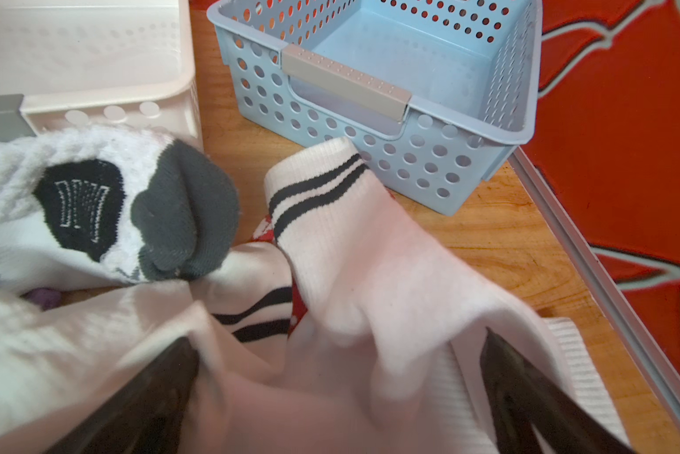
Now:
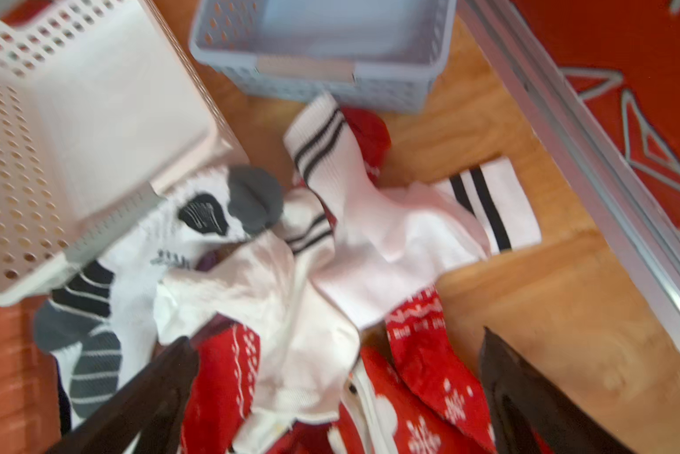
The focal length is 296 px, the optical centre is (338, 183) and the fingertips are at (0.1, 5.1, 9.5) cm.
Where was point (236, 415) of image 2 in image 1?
out of view
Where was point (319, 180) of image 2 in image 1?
[301, 234]
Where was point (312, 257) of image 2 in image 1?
[242, 352]
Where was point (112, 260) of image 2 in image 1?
out of view
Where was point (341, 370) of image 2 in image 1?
out of view
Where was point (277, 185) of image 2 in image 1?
[233, 204]
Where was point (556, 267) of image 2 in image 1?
out of view
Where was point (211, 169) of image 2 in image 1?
[147, 130]
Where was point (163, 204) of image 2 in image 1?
[21, 141]
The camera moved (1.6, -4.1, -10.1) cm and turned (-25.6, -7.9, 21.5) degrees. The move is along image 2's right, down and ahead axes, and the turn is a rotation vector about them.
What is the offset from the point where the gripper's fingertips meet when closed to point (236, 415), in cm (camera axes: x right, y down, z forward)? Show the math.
Same point in image 1: out of view, so can't triangulate
Estimated depth ≈ 23.0 cm
Right of the camera ≈ -7.9 cm
Down from the camera ≈ 16.9 cm
Offset = (right, down, depth) − fingertips = (-7.9, 16.9, 23.0) − (0.1, 5.1, 9.5) = (-8.0, 11.8, 13.5) cm
Is that point where the fingertips would close? no
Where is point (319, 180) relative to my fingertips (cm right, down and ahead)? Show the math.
Same point in image 1: (301, 234)
Lens distortion: small
With the camera's turn undone = (301, 234) rotated by (25.6, 7.9, -21.5) degrees = (338, 105)
Disparity in y = 105 − 180 = -75 px
Pixels from centre = 105 − 183 = -78 px
Depth = (focal length × move down − pixels from centre × move ahead) / disparity = (296 × (-4.1) − (-78) × (-10.1)) / (-75) = (-1213.6 − 787.8) / (-75) = -2001.4 / (-75) = 26.7 cm
Right of the camera = (x − centre x) × depth / focal length = (319 − 338) × 26.7 / 296 = -1.7 cm
Down from the camera = (y − centre y) × depth / focal length = (180 − 183) × 26.7 / 296 = -0.3 cm
Offset = (right, down, depth) − fingertips = (-1.7, -0.3, 26.7) − (0.1, 5.1, 9.5) = (-1.8, -5.4, 17.2) cm
Is that point where the fingertips would close? no
